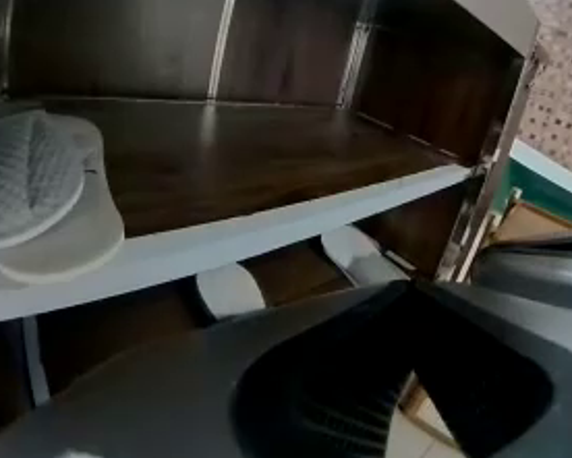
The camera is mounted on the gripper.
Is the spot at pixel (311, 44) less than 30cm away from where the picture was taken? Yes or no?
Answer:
No
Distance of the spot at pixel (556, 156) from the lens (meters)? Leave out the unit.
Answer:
1.668
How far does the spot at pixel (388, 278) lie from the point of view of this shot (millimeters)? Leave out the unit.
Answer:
633
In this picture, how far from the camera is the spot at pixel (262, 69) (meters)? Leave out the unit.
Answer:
0.607
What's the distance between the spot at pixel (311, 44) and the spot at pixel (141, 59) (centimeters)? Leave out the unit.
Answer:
35.8
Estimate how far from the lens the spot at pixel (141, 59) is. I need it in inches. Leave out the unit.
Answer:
19.1
